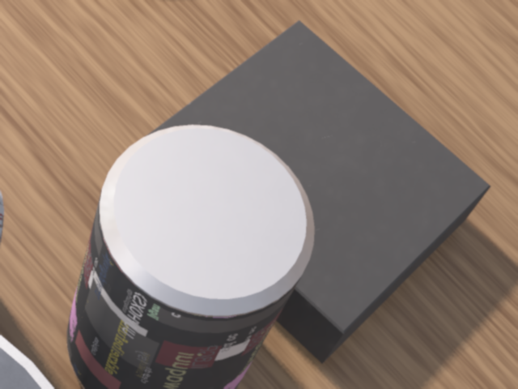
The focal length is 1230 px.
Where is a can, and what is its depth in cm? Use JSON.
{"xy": [187, 262], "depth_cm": 40.0}
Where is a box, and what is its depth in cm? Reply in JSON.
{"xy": [346, 177], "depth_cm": 53.0}
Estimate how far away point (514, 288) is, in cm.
56.0
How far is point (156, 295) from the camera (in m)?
0.395
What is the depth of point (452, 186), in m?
0.541
